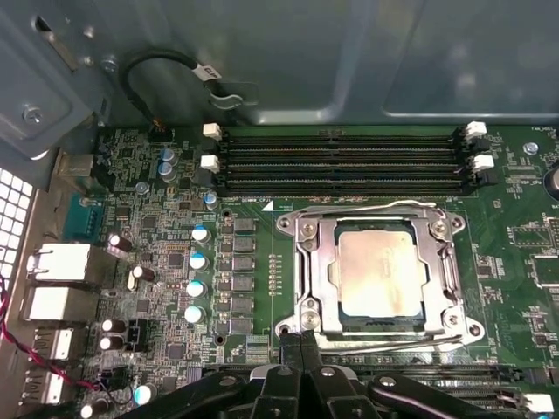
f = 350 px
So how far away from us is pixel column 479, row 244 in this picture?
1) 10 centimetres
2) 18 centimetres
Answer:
2) 18 centimetres
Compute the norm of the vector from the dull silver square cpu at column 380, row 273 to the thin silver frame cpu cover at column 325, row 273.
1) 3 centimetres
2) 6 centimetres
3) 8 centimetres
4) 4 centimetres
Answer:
1) 3 centimetres
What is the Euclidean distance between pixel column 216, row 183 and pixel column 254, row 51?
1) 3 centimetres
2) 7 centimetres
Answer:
2) 7 centimetres
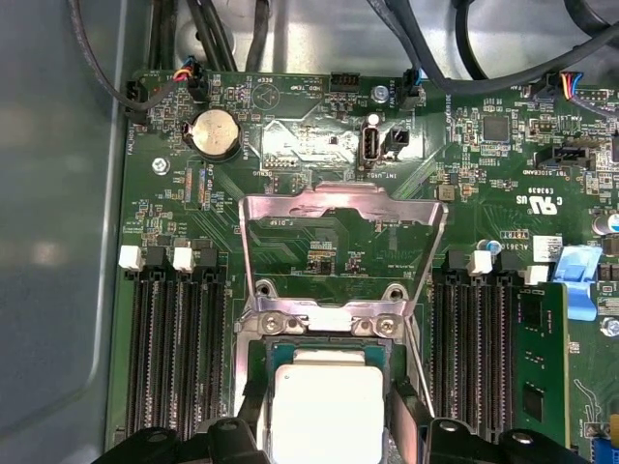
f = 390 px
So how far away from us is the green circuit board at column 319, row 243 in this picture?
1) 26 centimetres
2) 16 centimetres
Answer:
2) 16 centimetres
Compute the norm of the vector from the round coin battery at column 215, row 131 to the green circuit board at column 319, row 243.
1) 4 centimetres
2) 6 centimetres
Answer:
2) 6 centimetres
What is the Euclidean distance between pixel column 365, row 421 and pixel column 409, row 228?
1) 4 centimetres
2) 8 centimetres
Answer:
2) 8 centimetres
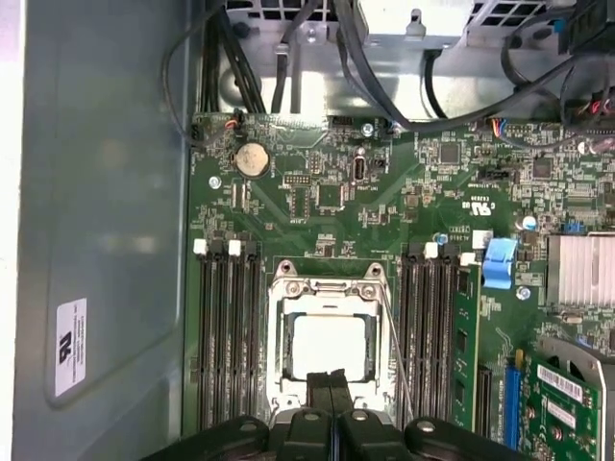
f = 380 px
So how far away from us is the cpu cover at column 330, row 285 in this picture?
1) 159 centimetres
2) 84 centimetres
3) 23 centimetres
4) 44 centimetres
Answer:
3) 23 centimetres
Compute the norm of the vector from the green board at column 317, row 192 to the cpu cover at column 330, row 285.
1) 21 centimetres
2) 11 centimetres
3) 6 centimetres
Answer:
3) 6 centimetres
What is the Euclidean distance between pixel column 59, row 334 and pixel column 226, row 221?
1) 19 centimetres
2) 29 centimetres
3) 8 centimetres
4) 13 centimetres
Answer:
4) 13 centimetres
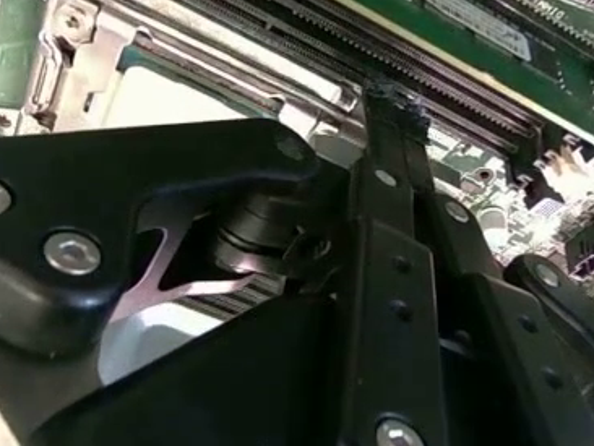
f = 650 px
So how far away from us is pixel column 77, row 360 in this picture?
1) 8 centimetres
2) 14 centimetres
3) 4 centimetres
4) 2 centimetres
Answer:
1) 8 centimetres
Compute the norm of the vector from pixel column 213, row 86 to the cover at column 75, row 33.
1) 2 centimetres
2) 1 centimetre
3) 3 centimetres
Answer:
3) 3 centimetres
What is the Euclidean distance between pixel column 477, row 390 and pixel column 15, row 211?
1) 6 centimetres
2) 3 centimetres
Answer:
1) 6 centimetres
